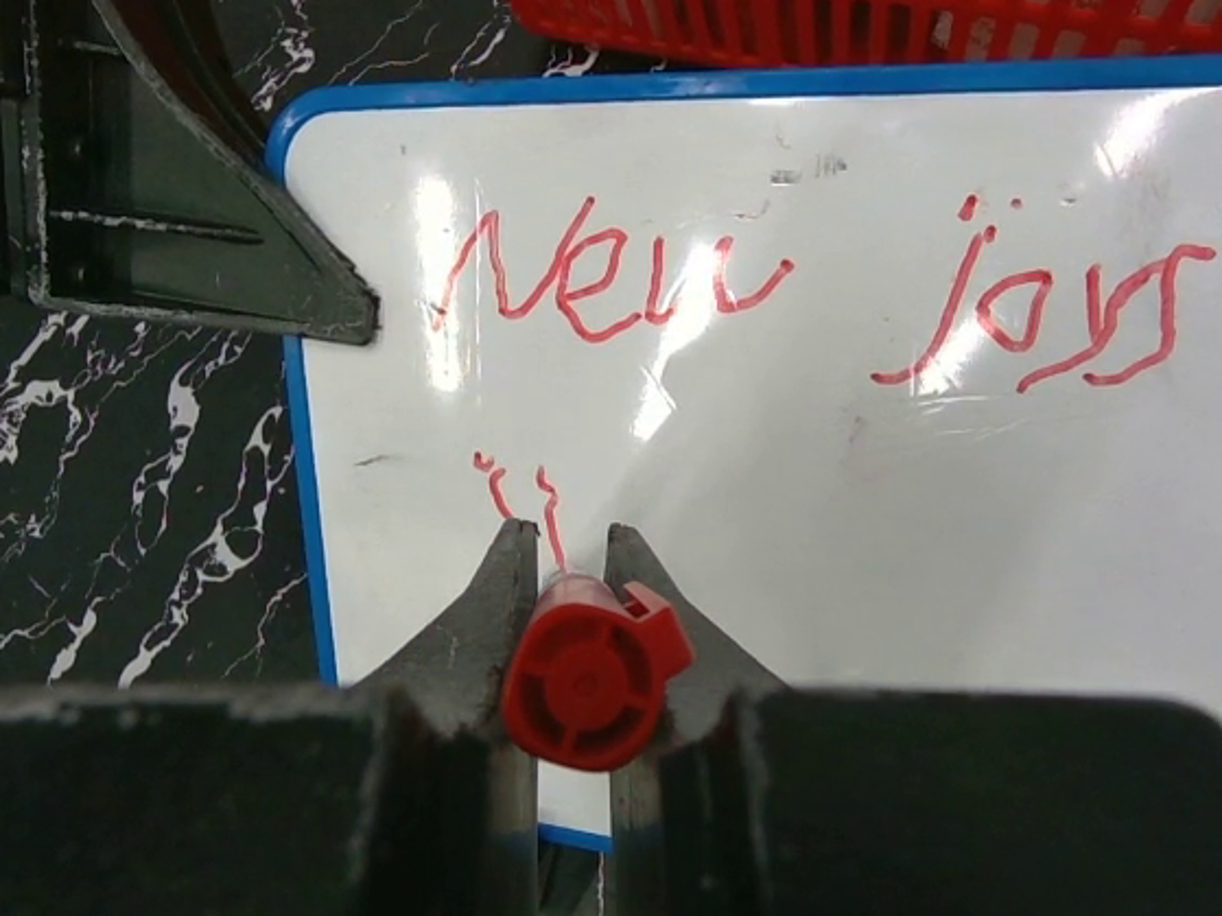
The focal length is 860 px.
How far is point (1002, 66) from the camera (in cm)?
17.0
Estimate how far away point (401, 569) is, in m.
0.244
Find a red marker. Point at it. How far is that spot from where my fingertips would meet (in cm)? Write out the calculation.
Where the fingertips would meet: pixel (579, 551), depth ≈ 14.9 cm
Red marker: pixel (597, 654), depth ≈ 7.6 cm
Forward = object depth − fingertip depth = 7.6 − 14.9 = -7.3 cm
Right of the fingertips ≈ 0.2 cm
Down from the fingertips ≈ 0.0 cm
Straight-line distance = √(forward² + right² + down²) = √((-7.3)² + 0.2² + 0.0²) = 7.3 cm
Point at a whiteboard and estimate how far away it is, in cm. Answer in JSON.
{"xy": [934, 398], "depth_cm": 19.2}
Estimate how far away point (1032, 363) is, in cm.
18.4
